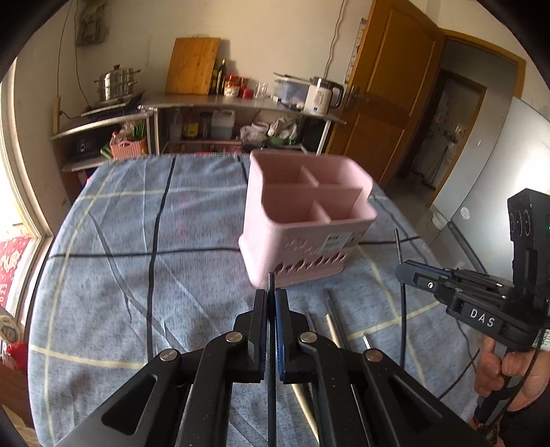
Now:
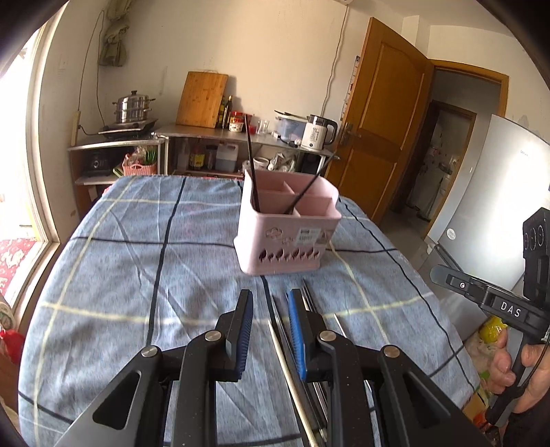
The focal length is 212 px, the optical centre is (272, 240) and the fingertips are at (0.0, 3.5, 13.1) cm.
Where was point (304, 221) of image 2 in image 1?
[333, 227]
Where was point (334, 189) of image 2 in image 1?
[364, 176]
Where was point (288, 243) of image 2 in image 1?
[311, 252]
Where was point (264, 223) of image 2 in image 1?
[283, 235]
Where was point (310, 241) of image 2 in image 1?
[337, 247]
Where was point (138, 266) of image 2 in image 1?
[125, 292]
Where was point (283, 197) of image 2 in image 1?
[303, 192]
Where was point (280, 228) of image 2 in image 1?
[303, 238]
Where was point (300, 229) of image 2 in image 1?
[328, 236]
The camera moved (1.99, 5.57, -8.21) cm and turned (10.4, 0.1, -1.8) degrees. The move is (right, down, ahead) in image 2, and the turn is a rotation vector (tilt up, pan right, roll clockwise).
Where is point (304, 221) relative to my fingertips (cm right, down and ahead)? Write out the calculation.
Match in image 1: (333, 227)
Lens distortion: small
Without the rotation = (333, 227) rotated by (-10.4, -0.1, 1.8) degrees = (333, 268)
Disparity in y = 268 − 221 = 47 px
Pixels from centre = 268 − 240 = 28 px
Depth = (focal length × move down − pixels from centre × move ahead) ÷ disparity = (212 × 5.57 − 28 × (-8.21)) ÷ 47 = (1180.84 − (-229.88)) ÷ 47 = 1410.72 ÷ 47 = 30.0 cm
Right of the camera = (x − centre x) × depth ÷ focal length = (304 − 272) × 30.0 ÷ 212 = 4.5 cm
Down from the camera = (y − centre y) × depth ÷ focal length = (221 − 240) × 30.0 ÷ 212 = -2.7 cm
Offset = (right, down, depth) − fingertips = (4.5, -2.7, 30.0) − (0.0, 3.5, 13.1) = (4.5, -6.2, 16.9) cm
Is that point where the fingertips would close? no
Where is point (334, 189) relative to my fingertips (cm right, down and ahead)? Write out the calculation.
Match in image 1: (364, 176)
Lens distortion: large, but it has little effect on this depth
Without the rotation = (364, 176) rotated by (-10.4, -0.1, 1.8) degrees = (362, 219)
Disparity in y = 219 − 189 = 30 px
Pixels from centre = 219 − 240 = -21 px
Depth = (focal length × move down − pixels from centre × move ahead) ÷ disparity = (212 × 5.57 − (-21) × (-8.21)) ÷ 30 = (1180.84 − 172.41) ÷ 30 = 1008.43 ÷ 30 = 33.6 cm
Right of the camera ≈ 10.3 cm
Down from the camera ≈ -8.5 cm
Offset = (right, down, depth) − fingertips = (10.3, -8.5, 33.6) − (0.0, 3.5, 13.1) = (10.3, -12.0, 20.5) cm
Is that point where the fingertips would close? no
